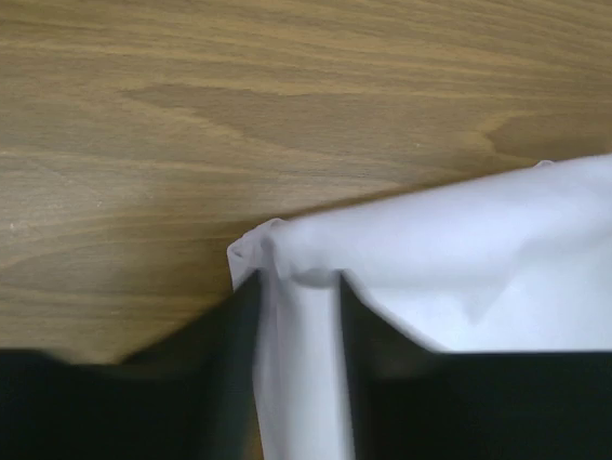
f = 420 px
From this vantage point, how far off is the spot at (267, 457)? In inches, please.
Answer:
7.8
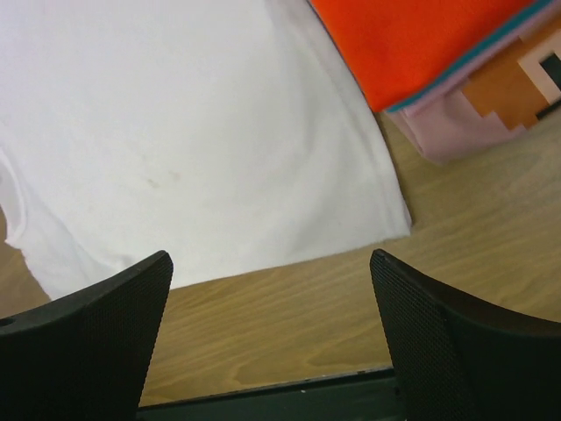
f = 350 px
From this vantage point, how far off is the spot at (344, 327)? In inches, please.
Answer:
11.8
